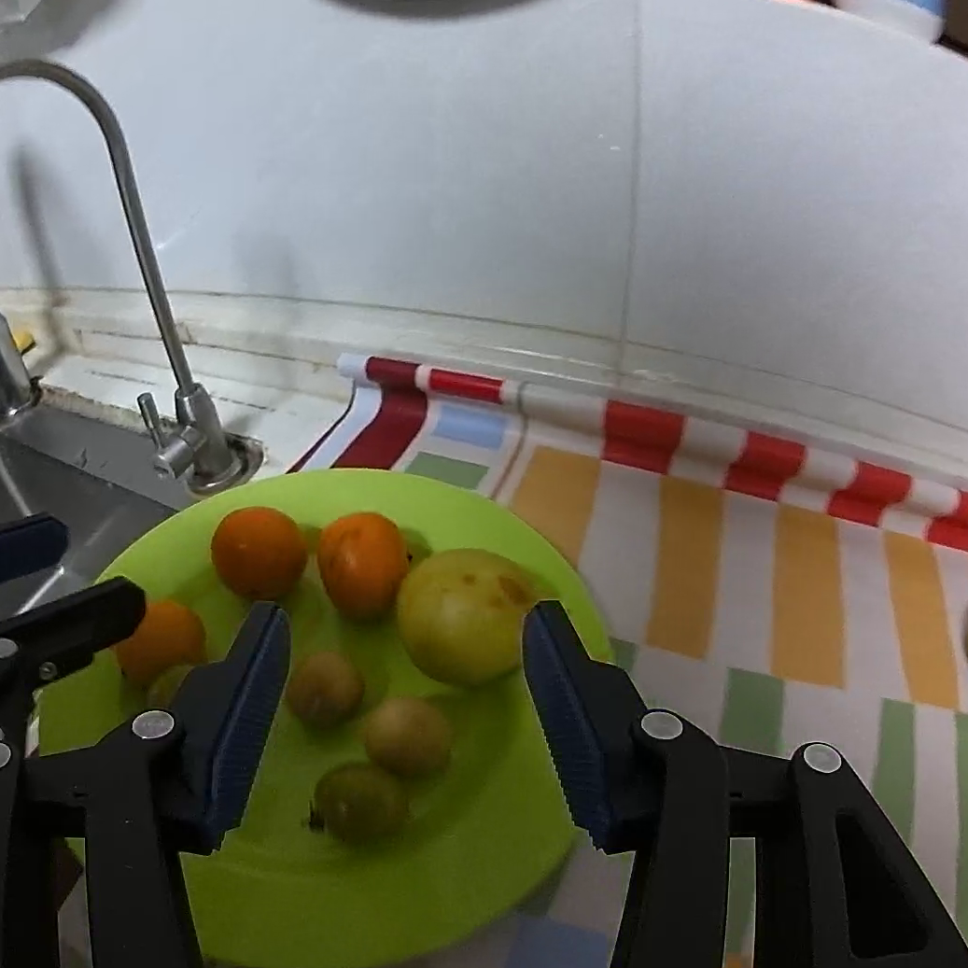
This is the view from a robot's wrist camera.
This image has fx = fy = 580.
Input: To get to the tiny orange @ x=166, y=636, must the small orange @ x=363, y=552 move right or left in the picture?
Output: Left.
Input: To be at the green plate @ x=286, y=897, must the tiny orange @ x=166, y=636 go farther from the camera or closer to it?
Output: Closer.
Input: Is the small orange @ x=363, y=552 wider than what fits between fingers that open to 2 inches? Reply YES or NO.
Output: NO.
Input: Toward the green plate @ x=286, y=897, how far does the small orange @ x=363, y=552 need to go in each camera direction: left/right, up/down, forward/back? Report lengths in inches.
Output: 0.8 inches to the left, 3.9 inches down, 2.9 inches back.
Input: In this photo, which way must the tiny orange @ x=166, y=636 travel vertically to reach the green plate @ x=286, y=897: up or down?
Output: Down.
